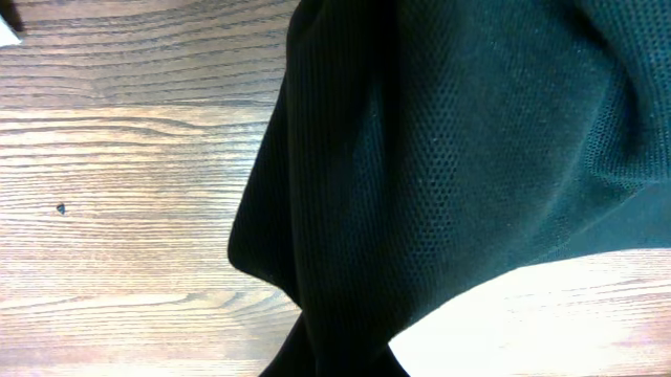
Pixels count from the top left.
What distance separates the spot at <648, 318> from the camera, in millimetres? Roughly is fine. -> about 314 millimetres
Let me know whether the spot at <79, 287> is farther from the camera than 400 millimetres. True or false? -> false
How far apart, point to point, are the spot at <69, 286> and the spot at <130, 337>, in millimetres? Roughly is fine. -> about 85 millimetres
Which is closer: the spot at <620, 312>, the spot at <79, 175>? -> the spot at <79, 175>
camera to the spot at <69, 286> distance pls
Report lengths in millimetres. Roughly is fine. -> about 262 millimetres
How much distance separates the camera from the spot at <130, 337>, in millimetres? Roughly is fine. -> about 316 millimetres
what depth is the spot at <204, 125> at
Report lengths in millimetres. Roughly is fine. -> about 175 millimetres
